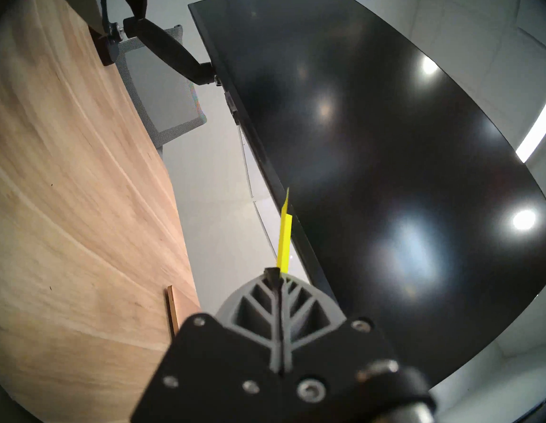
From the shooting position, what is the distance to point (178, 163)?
2425mm

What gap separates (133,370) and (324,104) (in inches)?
16.14

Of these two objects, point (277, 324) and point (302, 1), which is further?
point (302, 1)

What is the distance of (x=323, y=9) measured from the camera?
0.43 meters

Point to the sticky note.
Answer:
[285,237]

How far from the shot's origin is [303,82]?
1.105 feet

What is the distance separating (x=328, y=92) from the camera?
324mm

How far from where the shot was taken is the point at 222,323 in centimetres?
7.6

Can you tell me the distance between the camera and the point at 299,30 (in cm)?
39.5

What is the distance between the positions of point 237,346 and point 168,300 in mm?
413

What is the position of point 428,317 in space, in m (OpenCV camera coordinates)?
(0.151, 0.104, 0.201)

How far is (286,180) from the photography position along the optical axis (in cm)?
27.1

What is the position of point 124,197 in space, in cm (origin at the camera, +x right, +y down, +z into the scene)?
(-24.9, -2.4, 37.0)

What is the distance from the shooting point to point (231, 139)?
239.9 centimetres

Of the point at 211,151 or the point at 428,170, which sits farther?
the point at 211,151

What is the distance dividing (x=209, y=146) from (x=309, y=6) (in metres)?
2.11

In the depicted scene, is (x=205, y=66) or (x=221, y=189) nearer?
(x=205, y=66)

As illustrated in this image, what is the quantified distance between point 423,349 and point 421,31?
2871 millimetres
